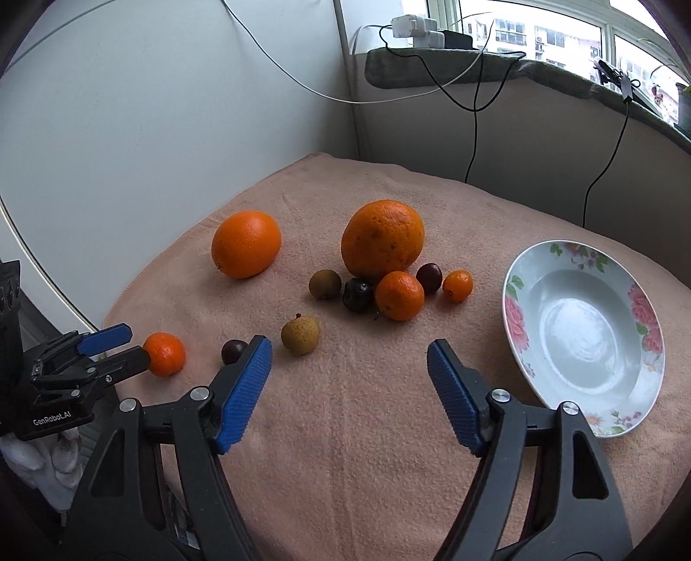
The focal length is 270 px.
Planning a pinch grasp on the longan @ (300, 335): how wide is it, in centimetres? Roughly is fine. The longan @ (300, 335): about 3 centimetres.
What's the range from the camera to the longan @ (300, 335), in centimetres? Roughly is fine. Somewhere near 18 centimetres.
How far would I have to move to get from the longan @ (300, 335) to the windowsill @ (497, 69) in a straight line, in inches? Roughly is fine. Close to 18 inches.
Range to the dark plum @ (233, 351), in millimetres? 178 millimetres, roughly.
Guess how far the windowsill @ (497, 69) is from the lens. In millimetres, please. That's 273 millimetres.
